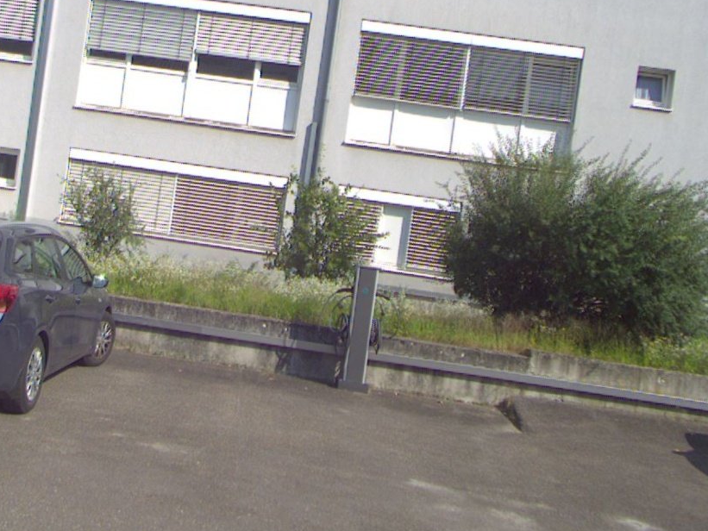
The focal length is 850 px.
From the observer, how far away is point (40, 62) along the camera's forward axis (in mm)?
15679

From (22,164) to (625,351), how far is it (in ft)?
36.0

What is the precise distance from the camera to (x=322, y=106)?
53.6 feet

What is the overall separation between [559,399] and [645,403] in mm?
1051

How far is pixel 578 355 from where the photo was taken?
1171 centimetres

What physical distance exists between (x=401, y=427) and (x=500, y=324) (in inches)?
135

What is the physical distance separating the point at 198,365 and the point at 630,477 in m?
4.91

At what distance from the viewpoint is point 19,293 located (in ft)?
20.1

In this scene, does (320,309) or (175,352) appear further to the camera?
(320,309)

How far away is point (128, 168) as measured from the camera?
1602 centimetres

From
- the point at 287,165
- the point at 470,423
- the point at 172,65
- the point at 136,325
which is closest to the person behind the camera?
the point at 470,423

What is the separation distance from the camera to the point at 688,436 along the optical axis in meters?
10.4

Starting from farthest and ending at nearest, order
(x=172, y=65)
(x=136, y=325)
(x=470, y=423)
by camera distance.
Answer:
(x=172, y=65) > (x=136, y=325) > (x=470, y=423)

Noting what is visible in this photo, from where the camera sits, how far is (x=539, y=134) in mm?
16976

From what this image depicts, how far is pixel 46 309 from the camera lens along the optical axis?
6.55 meters

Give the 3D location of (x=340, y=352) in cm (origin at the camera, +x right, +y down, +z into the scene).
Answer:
(-20, 105, 1087)

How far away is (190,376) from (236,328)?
4.35 feet

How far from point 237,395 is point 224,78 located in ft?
28.8

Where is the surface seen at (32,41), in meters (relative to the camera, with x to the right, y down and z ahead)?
(-6.22, -4.20, 15.68)

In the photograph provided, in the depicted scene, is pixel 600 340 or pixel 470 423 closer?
pixel 470 423

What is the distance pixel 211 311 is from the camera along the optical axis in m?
10.8

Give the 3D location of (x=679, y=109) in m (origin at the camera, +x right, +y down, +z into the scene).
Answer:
(5.91, -2.80, 17.13)

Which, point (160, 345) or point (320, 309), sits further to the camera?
point (320, 309)
